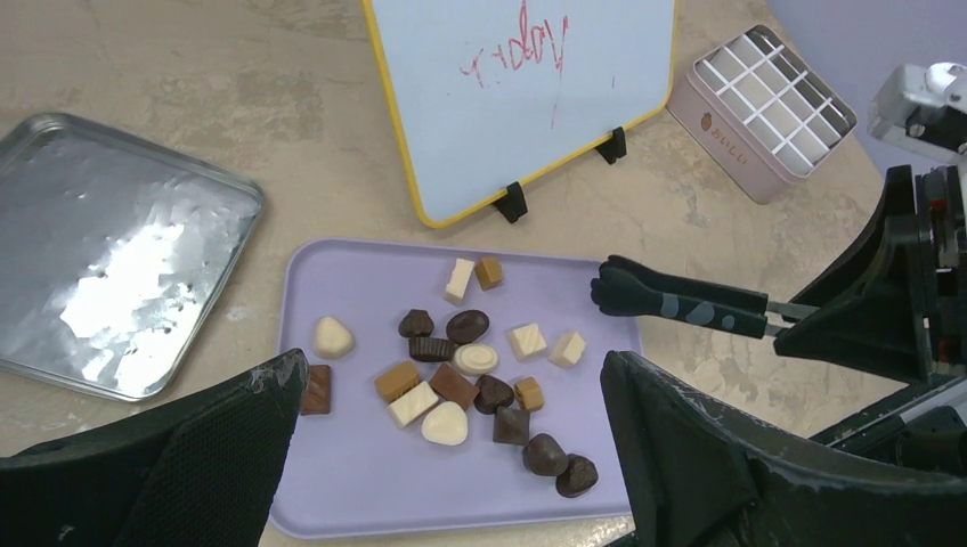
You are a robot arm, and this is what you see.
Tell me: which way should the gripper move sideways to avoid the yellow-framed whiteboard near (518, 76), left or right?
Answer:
left
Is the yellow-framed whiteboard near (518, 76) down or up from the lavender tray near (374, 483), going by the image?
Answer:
up
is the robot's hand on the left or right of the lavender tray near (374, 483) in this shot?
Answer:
right
